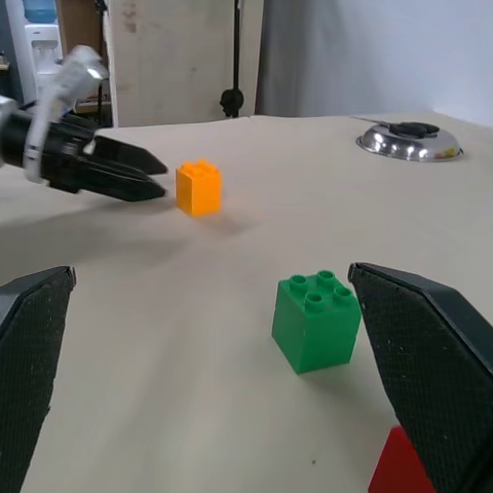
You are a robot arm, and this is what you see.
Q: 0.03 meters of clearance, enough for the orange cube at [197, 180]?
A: No
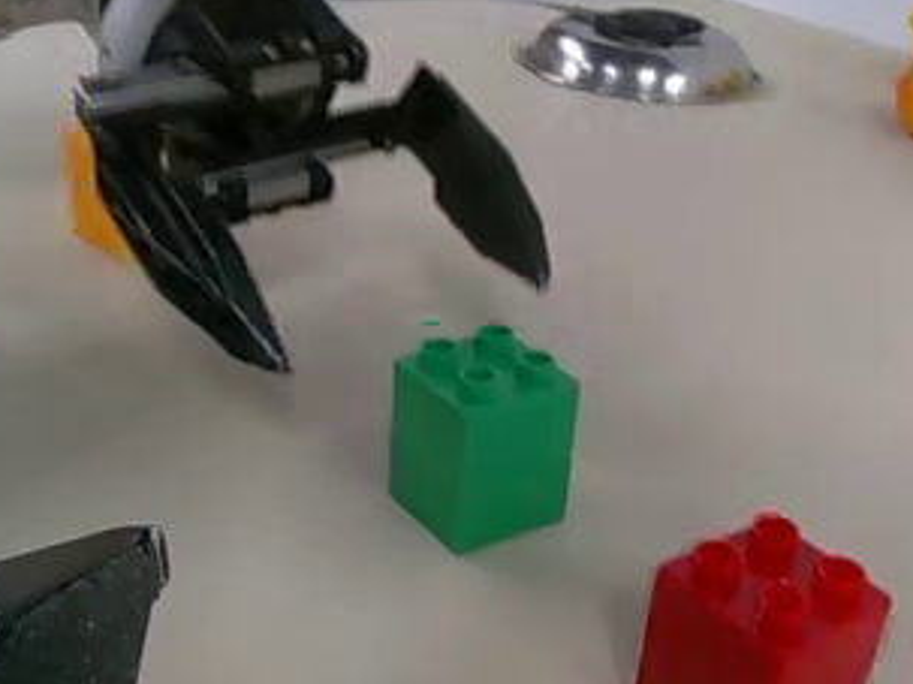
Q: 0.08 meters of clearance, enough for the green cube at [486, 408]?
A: Yes
